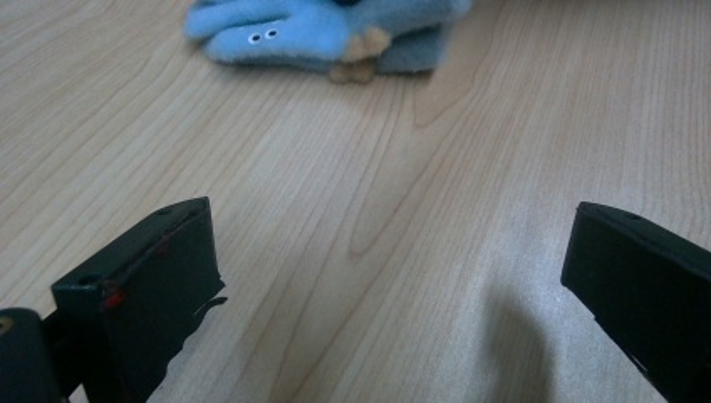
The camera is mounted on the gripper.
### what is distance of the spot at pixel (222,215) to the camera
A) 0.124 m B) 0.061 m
A) 0.124 m

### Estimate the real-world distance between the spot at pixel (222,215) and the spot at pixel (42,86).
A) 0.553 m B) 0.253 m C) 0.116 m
C) 0.116 m

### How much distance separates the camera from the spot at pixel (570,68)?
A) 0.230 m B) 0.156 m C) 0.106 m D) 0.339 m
B) 0.156 m

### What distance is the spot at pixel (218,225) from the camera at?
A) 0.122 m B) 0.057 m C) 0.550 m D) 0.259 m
A) 0.122 m

